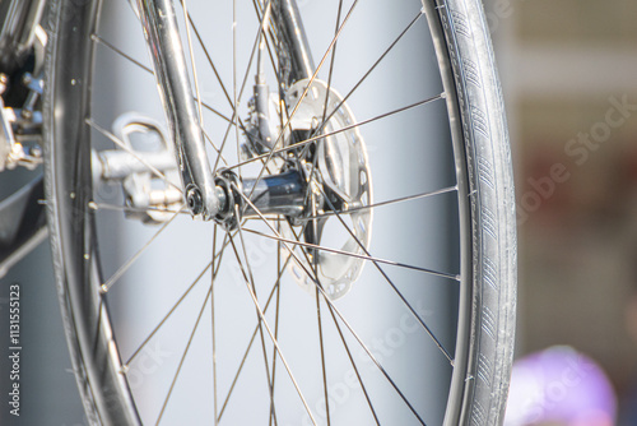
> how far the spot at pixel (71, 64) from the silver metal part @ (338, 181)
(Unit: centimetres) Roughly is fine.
27 cm
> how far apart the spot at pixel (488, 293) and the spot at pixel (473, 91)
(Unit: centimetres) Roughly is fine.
13 cm
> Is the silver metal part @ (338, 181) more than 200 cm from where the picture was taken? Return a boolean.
false
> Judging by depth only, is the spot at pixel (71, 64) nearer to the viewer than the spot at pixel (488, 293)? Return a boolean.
false
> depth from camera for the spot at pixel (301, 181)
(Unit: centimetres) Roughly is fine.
92 cm
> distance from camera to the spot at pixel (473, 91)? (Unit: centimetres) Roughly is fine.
77 cm
